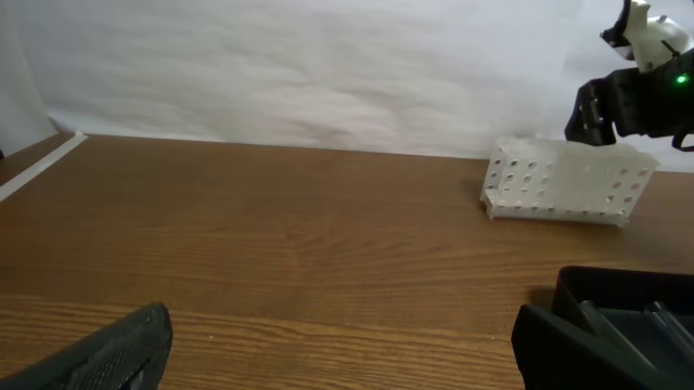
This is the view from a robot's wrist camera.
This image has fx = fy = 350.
With the gripper as reference, the white perforated plastic rack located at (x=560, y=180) sits to the right.
Relative to the camera, the white perforated plastic rack sits at a depth of 437 mm.
